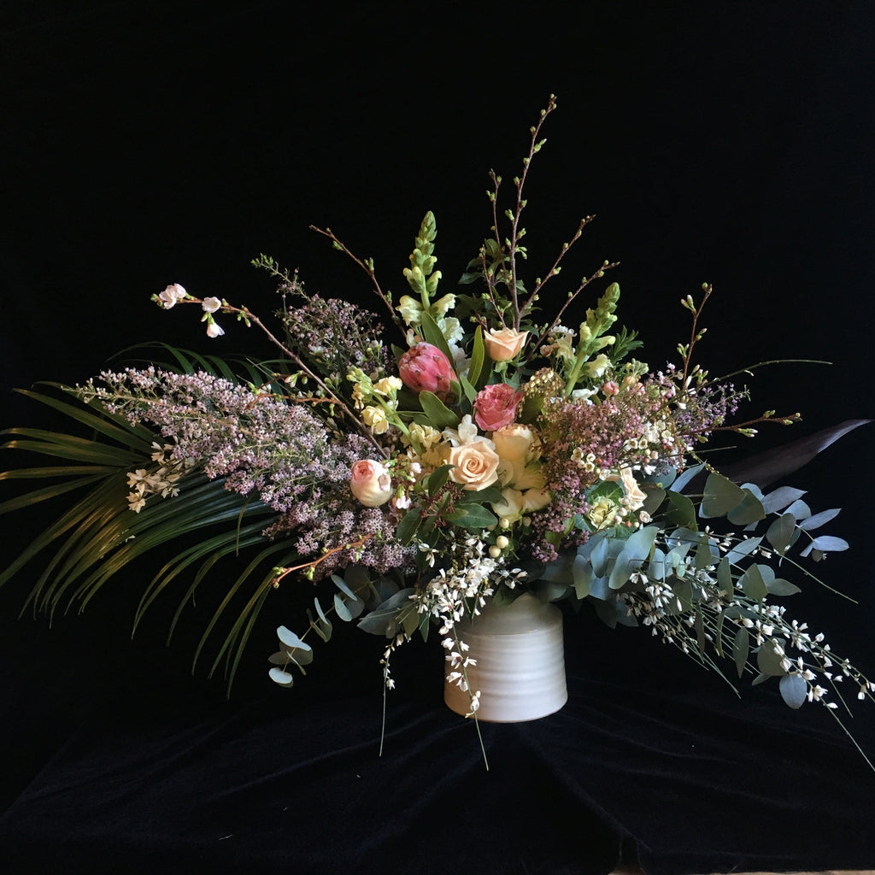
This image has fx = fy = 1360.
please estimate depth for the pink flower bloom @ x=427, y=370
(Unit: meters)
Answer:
1.759 meters
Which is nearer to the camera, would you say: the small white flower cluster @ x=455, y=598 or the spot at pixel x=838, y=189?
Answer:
the small white flower cluster @ x=455, y=598
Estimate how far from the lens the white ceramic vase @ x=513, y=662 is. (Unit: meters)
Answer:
1.896 meters
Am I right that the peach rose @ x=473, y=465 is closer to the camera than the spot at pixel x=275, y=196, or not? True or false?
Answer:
true
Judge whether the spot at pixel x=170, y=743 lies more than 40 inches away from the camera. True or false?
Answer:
true
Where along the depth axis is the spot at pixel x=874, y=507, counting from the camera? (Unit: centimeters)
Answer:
223.0 centimeters
